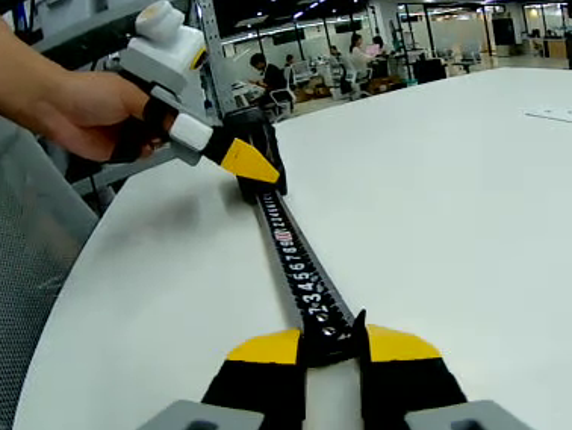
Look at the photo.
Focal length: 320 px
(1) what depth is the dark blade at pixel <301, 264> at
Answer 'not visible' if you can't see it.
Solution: roughly 17.5 centimeters
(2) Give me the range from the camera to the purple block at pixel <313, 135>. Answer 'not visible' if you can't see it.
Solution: not visible
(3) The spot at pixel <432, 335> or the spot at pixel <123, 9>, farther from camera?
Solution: the spot at pixel <123, 9>
